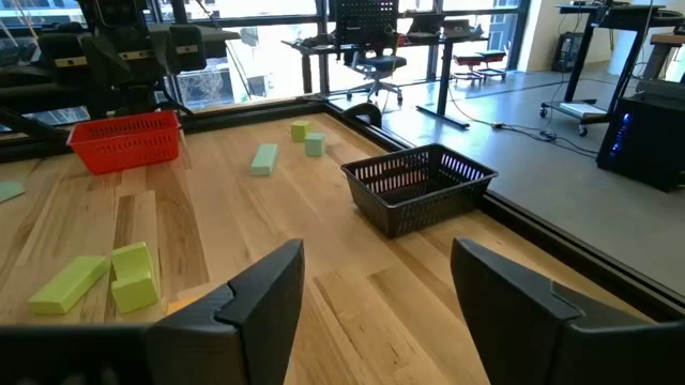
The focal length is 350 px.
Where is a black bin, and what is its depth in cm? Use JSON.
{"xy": [420, 185], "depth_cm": 49.2}
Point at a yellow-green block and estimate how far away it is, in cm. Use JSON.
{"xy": [54, 301], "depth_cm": 29.1}
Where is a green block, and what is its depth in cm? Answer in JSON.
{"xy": [268, 153], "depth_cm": 57.2}
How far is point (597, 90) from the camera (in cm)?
387.9
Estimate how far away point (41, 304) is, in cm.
29.2
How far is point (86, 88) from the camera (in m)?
0.456
